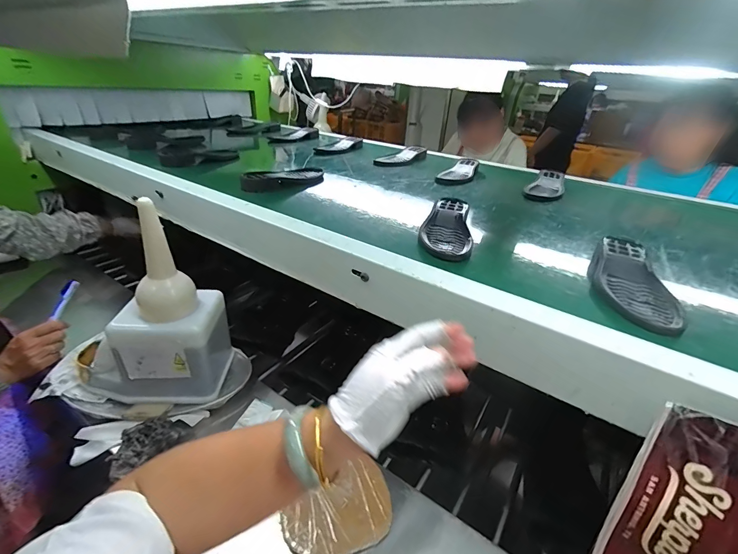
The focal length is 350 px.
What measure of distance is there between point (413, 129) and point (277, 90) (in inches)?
35.78

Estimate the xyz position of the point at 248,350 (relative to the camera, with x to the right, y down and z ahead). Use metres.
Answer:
(-0.279, 0.170, 0.804)

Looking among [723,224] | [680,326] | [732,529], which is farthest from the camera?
[723,224]

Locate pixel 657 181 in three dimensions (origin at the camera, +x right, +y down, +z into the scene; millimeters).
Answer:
(1047, -347, 1257)

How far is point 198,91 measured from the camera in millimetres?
1526

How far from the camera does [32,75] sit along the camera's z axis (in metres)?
0.947

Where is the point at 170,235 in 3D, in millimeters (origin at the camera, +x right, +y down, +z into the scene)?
(-405, -85, 707)

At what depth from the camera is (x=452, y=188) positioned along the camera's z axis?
2.685ft

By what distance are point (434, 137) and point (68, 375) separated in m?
2.181

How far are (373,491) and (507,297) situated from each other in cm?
36.0

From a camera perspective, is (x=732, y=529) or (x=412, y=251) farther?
(x=412, y=251)

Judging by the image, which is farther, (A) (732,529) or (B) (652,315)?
(B) (652,315)

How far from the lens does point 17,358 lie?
2.159ft

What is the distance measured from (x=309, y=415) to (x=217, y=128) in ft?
4.931

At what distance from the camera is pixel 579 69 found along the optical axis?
37.89 inches

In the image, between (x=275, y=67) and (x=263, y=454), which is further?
(x=275, y=67)

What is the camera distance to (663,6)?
0.832 metres

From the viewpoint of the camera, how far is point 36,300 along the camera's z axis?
1.027 m

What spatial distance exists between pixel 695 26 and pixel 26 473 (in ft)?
6.116

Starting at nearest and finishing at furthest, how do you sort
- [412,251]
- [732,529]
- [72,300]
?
[732,529] → [412,251] → [72,300]

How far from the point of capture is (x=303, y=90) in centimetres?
189.2

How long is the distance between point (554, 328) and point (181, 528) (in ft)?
1.270

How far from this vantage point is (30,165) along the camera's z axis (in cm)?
105.5
